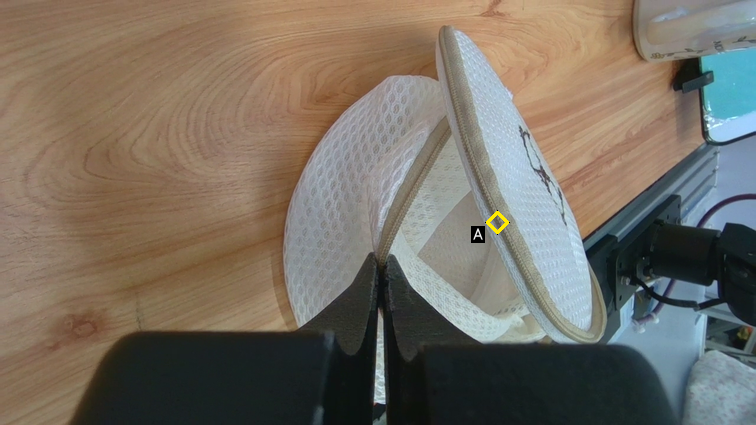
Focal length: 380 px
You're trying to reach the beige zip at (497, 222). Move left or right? Right, I think.
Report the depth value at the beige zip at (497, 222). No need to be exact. 123 millimeters, roughly.
